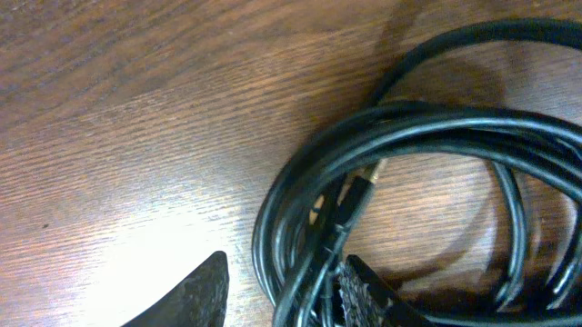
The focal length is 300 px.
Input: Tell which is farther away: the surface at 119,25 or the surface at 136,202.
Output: The surface at 136,202 is deeper.
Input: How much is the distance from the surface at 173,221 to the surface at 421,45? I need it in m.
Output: Somewhere around 0.132 metres.
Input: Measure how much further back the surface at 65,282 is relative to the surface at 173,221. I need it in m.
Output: The surface at 65,282 sits 0.025 metres further back.
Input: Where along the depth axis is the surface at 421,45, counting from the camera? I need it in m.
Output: I'd estimate 0.103 metres.
